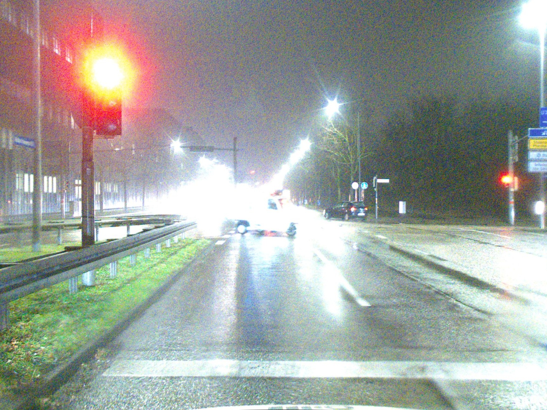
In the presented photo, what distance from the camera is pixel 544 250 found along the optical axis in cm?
1714

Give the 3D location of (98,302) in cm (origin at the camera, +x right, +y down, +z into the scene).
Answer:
(-228, 121, 726)

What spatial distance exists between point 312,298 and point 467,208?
4470 centimetres

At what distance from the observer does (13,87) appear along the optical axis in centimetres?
5736

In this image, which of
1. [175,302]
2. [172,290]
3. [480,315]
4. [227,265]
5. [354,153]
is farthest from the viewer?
[354,153]

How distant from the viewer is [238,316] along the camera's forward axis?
24.8 ft

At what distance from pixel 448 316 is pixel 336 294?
2.09m

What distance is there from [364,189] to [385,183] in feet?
22.0

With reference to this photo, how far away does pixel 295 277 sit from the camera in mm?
11223

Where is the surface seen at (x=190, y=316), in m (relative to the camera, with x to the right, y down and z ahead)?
(-1.12, 1.44, 7.51)

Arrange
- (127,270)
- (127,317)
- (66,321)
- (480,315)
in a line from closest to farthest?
(66,321), (127,317), (480,315), (127,270)

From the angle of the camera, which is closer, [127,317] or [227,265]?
[127,317]

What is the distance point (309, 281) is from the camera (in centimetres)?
1087

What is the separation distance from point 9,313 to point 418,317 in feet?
16.5

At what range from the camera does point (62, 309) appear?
650 cm

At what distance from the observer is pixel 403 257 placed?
14796 millimetres

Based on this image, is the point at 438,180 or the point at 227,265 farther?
the point at 438,180

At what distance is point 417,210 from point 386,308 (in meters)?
50.7

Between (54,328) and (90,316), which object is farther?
(90,316)

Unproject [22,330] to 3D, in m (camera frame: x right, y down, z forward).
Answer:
(-2.48, 1.18, 5.52)

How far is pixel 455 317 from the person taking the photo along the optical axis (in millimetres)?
7470

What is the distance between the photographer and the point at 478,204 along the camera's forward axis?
50.4 m

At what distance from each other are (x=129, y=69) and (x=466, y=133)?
5012 cm
